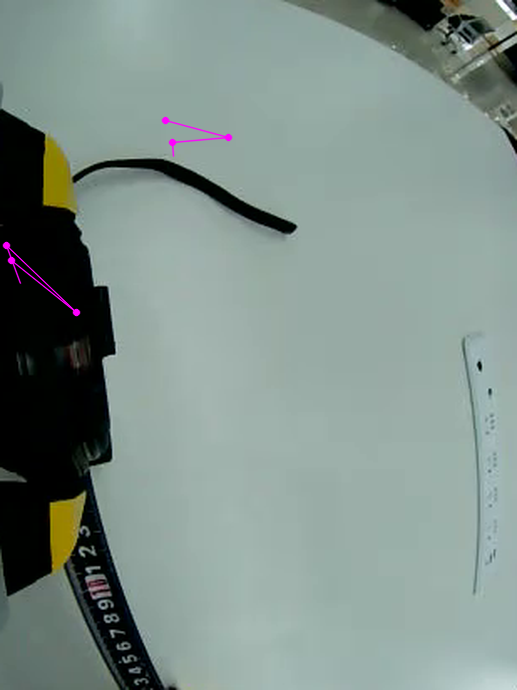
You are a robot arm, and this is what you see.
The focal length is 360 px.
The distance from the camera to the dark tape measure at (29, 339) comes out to 7.3cm.
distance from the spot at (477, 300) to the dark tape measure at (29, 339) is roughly 38.6cm
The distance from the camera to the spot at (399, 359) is 24.7cm.
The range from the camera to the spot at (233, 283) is 19.6cm.
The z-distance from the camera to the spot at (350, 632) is 19.2cm.
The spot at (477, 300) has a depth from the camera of 32.4cm.
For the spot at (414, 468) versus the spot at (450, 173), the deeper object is the spot at (450, 173).
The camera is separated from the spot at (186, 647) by 14.4cm.
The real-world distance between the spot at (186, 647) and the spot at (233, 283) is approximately 21.4cm.
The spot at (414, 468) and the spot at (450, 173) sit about 35.4cm from each other.
